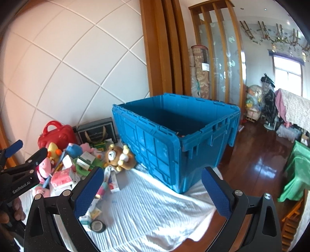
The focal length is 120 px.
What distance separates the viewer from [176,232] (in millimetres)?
322

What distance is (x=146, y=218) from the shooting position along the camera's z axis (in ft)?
1.152

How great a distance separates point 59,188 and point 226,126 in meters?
0.761

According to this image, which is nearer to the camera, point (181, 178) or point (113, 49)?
point (181, 178)

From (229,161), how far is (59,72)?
2280 millimetres

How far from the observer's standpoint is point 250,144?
177.2cm

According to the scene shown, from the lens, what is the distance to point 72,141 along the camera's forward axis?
67.5cm

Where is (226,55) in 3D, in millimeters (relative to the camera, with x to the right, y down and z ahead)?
(942, -969, 1056)

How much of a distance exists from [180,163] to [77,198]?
25.5cm

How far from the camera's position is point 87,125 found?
79.5cm

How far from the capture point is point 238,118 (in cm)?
43.6

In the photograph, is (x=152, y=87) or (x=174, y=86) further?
(x=174, y=86)

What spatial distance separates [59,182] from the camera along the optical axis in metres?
0.380

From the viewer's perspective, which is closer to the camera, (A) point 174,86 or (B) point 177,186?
(B) point 177,186

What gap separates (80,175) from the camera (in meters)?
0.493

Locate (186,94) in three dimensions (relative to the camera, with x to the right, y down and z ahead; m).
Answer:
(0.377, -0.413, 1.229)

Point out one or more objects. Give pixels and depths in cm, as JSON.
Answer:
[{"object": "big blue plastic crate", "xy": [174, 136], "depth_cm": 26.5}, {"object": "white wrinkled cloth", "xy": [155, 209], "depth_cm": 38.6}]

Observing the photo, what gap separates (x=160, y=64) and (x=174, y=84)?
0.822 feet
